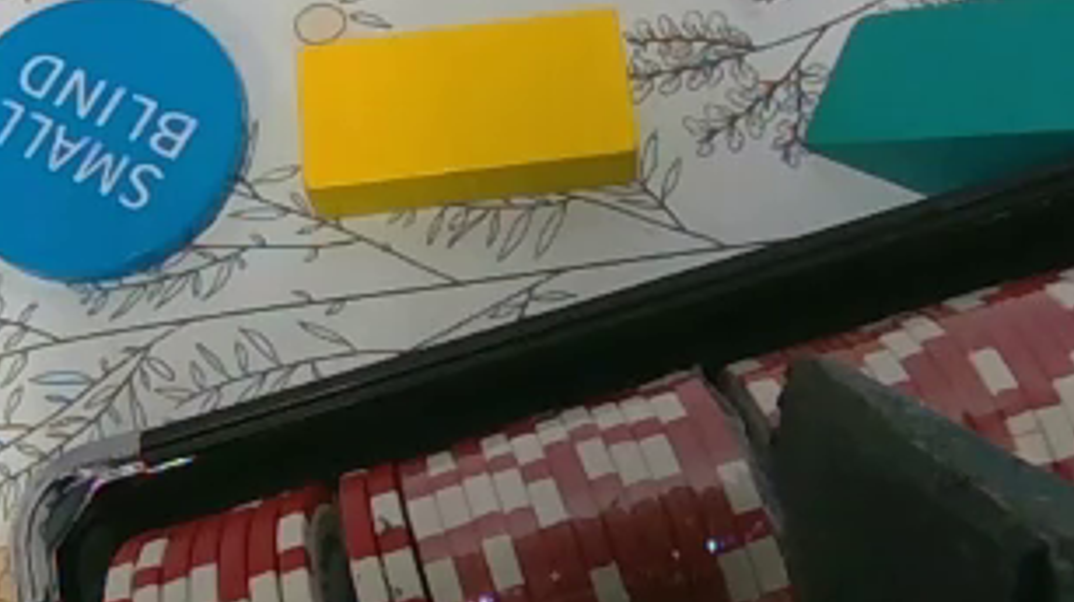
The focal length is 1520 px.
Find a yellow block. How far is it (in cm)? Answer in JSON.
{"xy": [470, 113], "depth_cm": 22.8}
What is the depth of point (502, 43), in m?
0.23
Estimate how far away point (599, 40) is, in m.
0.23
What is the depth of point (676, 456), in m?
0.17
